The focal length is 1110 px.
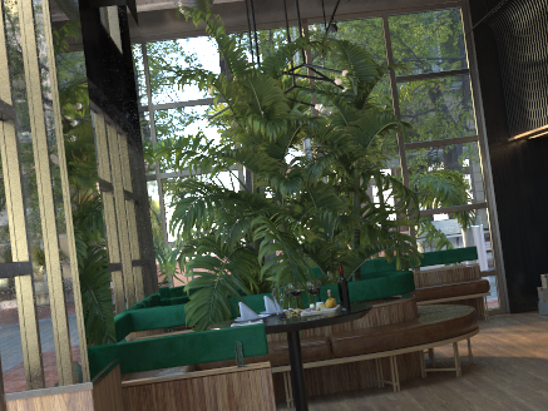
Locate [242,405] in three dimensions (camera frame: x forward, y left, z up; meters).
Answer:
(5.93, 0.16, -1.05)

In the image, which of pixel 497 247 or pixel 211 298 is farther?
pixel 497 247

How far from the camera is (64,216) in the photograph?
4932 millimetres

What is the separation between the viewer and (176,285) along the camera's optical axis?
1316 centimetres

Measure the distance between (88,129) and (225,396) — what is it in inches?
61.8

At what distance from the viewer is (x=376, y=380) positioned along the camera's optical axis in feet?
28.8

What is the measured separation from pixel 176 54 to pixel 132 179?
4583 mm

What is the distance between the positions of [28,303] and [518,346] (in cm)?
617

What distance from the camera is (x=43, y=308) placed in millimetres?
4920

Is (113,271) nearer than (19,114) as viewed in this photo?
No

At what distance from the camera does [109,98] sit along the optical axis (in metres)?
8.94

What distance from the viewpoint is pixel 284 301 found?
7181mm

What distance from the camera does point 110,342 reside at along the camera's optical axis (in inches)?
225

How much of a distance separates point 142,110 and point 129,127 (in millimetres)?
410

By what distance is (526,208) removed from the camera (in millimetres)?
13038

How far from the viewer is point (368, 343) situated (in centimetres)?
835

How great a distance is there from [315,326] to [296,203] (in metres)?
2.67

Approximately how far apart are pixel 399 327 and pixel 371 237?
1.83 m

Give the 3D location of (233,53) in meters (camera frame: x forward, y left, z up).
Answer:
(9.77, 0.35, 1.34)

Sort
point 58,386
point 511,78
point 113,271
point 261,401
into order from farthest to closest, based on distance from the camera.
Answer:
point 511,78 → point 113,271 → point 261,401 → point 58,386

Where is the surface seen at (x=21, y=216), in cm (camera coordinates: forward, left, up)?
(493, 109, -4)

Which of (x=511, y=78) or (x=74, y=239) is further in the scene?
(x=511, y=78)

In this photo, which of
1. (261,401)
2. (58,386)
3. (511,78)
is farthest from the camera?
(511,78)
